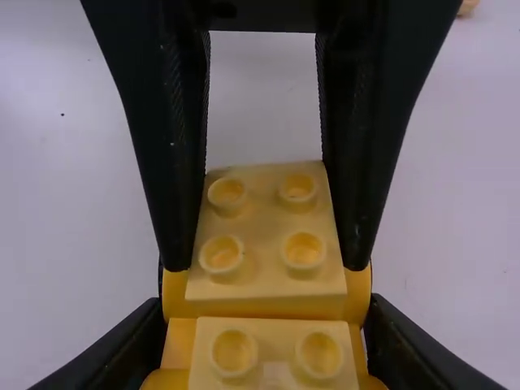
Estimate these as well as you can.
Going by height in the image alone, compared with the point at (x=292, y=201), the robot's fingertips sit lower.
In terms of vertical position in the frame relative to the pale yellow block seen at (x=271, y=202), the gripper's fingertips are further down.
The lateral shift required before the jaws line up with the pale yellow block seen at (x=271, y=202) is 2 mm right.
